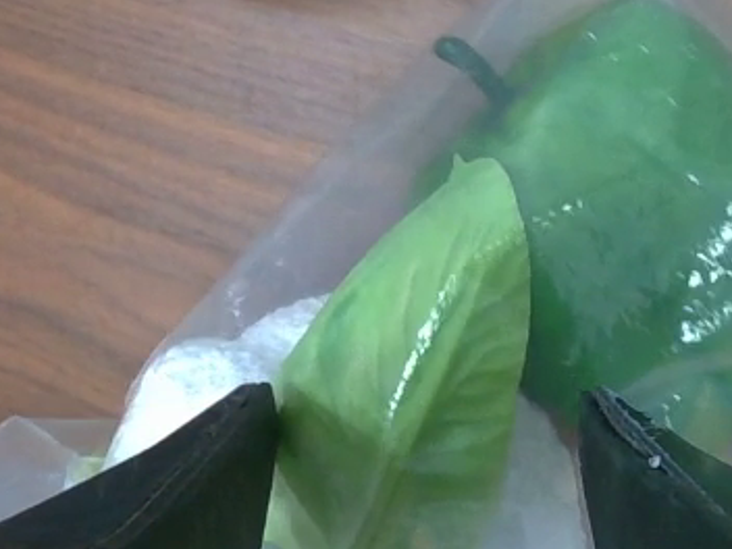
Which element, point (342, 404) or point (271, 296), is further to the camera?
point (271, 296)

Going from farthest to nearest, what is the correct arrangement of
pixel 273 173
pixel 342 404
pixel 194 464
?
pixel 273 173 → pixel 342 404 → pixel 194 464

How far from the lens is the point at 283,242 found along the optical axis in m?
0.23

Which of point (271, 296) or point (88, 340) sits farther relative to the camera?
point (88, 340)

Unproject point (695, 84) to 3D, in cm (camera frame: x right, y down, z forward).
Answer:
(6.6, -3.8, 16.1)

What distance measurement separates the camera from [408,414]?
0.13 metres

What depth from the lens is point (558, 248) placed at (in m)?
0.15

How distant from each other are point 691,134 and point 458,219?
0.175 ft

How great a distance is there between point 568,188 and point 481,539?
0.07 metres

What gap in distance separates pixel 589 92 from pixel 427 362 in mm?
64

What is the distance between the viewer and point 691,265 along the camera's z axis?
0.498 ft

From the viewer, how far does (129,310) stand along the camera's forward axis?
0.831 feet

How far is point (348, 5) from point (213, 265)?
0.08 meters

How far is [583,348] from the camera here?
0.502ft

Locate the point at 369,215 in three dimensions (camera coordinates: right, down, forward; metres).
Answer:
(0.001, -0.016, 0.225)

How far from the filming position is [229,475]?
11.5 cm

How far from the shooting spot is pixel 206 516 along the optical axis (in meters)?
0.10
